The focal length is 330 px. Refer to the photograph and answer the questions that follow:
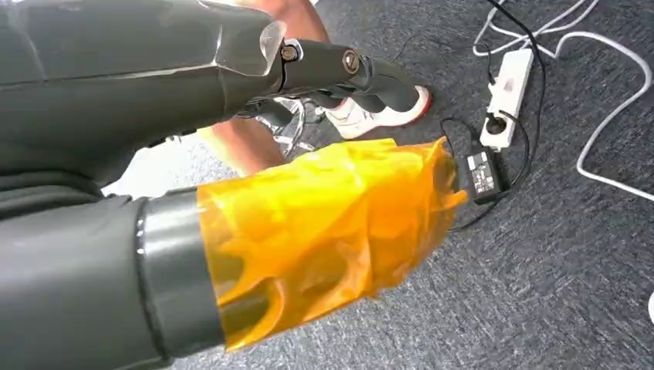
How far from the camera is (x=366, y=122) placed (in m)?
0.827

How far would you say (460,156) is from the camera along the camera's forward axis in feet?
2.174

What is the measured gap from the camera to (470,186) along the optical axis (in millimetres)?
611

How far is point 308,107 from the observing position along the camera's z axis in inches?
39.96

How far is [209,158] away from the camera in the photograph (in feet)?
3.986

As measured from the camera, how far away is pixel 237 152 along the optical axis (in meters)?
0.632

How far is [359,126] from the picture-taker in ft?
2.765

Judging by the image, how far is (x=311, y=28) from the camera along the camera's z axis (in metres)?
0.597
